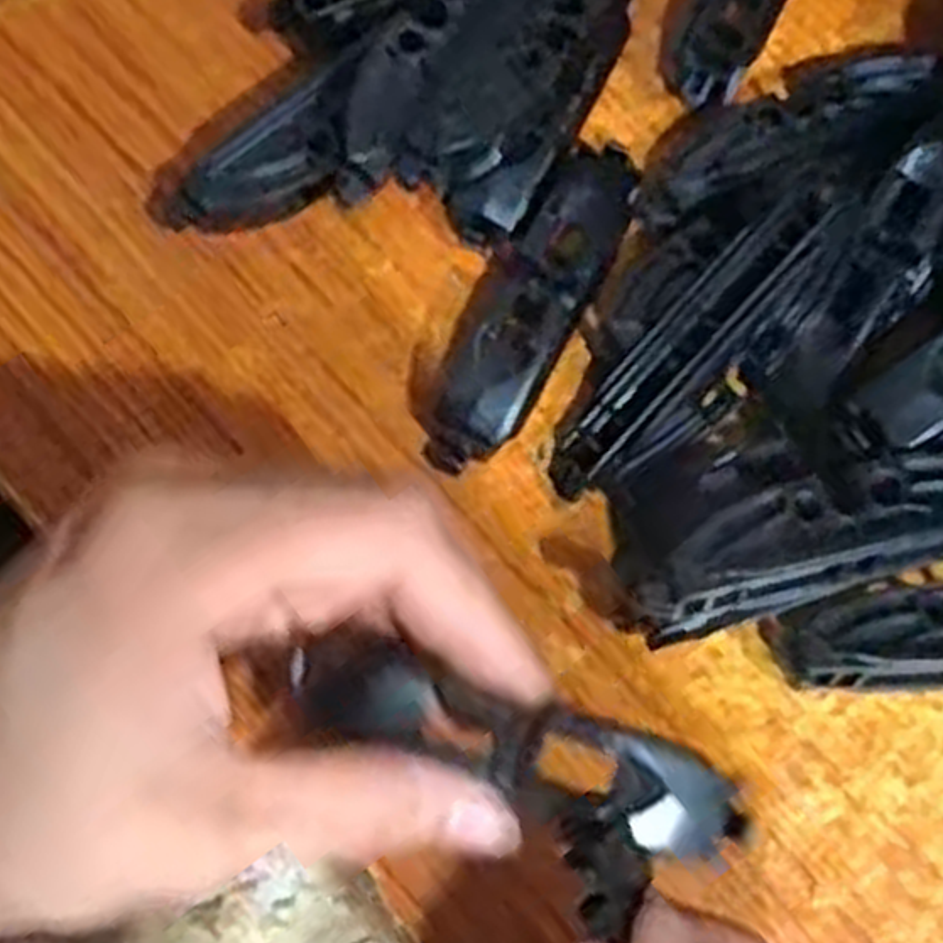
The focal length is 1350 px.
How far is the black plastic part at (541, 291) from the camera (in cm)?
29.9
